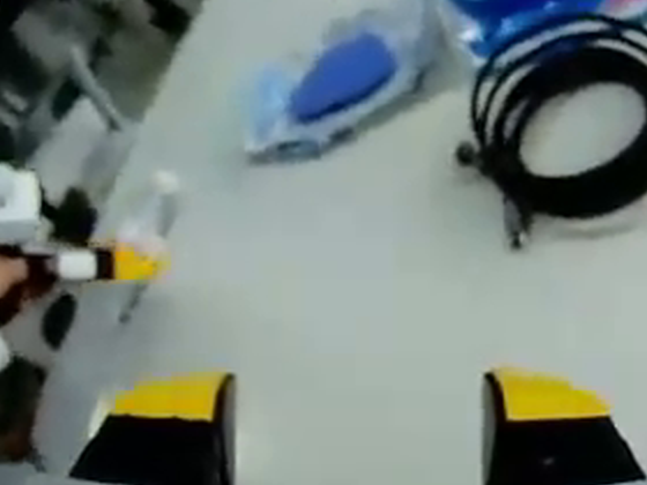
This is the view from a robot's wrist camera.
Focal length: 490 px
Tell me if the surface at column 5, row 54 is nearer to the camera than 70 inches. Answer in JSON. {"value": false}
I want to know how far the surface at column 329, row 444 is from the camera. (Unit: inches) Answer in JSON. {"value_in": 10.1}
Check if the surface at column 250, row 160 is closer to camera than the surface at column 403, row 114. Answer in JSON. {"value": false}
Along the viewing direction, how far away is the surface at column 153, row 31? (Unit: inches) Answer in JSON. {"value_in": 158.0}
